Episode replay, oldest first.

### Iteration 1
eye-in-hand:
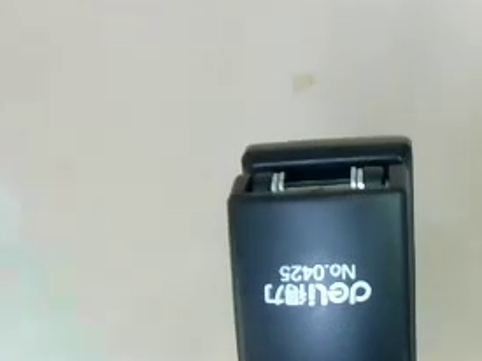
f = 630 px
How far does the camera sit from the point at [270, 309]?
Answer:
~4.0 inches.
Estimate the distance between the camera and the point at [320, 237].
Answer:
~3.9 inches.
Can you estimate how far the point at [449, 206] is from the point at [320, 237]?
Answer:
~8.9 inches.
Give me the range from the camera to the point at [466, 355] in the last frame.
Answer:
~12.8 inches.

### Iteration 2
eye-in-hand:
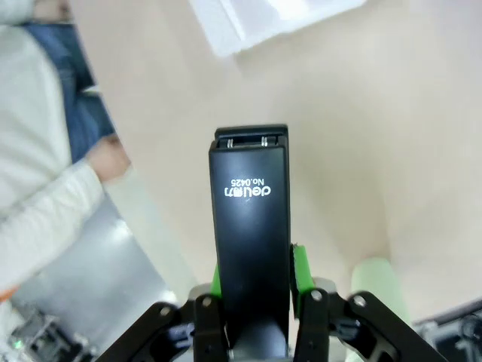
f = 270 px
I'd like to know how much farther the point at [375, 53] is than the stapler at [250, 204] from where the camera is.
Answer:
~6.2 inches.
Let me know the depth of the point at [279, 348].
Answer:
~4.5 inches.
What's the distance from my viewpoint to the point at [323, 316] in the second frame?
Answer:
~3.5 inches.
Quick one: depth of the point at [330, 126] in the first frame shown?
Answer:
~12.3 inches.
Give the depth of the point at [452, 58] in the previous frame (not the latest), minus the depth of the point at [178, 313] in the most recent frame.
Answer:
7.3 inches.
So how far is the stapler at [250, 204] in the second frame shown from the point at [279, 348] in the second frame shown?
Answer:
~2.9 inches.
